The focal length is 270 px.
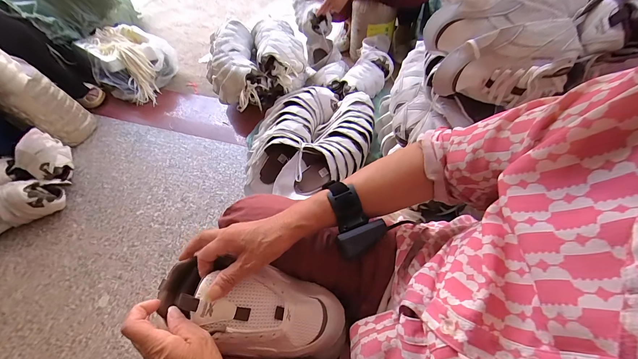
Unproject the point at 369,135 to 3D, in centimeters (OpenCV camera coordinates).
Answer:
(17.8, -15.5, 95.6)

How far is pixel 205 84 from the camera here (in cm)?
138.4

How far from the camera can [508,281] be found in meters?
0.225

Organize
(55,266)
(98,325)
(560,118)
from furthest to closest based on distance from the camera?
(55,266), (98,325), (560,118)

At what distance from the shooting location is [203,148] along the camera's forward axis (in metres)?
1.104

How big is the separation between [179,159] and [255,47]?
616 millimetres

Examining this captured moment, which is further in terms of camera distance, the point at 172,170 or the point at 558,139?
the point at 172,170

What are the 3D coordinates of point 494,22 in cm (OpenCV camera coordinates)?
(30.4, -27.2, 47.1)

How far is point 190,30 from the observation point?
1775 millimetres

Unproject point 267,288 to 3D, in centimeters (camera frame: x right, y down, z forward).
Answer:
(-6.8, 14.5, 36.2)

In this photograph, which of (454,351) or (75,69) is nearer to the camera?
(454,351)

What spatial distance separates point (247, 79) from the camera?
3.473ft

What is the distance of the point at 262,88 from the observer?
46.05 inches

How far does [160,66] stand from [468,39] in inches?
50.52

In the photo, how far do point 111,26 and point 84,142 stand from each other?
648mm

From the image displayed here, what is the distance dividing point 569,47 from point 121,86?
5.057 ft

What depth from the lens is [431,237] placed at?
1.294ft

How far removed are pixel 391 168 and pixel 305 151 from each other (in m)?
0.572

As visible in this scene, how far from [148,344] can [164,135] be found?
3.525 ft

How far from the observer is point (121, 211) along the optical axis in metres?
0.977

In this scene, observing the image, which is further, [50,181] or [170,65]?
[170,65]

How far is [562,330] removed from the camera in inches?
6.56

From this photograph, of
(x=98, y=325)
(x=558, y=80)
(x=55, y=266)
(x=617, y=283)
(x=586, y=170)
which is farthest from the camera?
(x=55, y=266)
